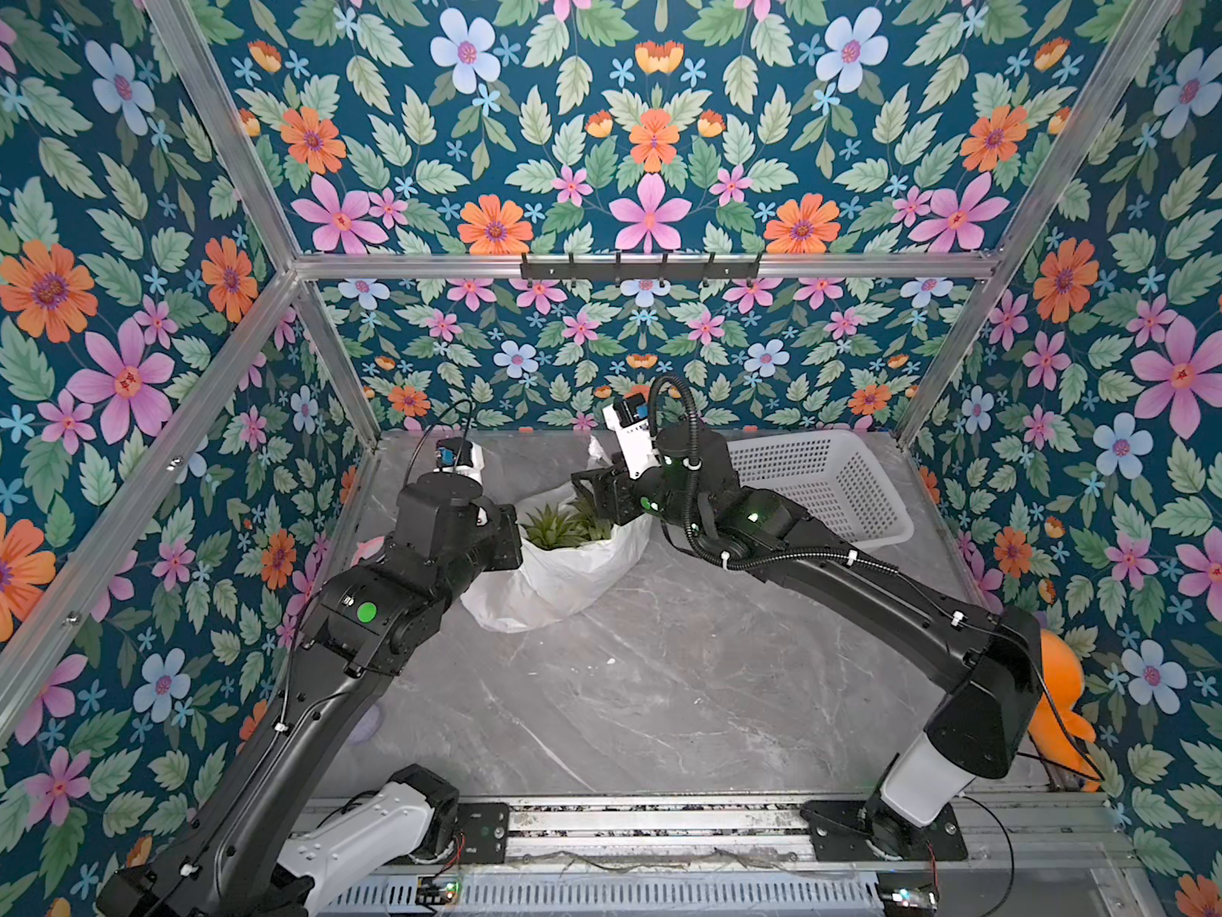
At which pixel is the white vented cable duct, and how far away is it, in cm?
(788, 893), 71.2 cm
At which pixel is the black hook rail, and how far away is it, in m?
(570, 268), 0.939 m
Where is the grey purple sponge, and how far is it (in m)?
(370, 724), 0.822 m
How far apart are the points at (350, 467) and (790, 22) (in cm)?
107.8
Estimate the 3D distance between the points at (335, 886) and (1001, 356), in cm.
120.1
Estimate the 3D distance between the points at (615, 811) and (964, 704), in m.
0.52
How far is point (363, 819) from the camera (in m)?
0.56
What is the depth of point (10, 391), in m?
0.53
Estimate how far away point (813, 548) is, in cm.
52.2
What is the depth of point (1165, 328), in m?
0.69
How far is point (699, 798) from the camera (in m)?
0.79
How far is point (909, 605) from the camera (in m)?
0.47
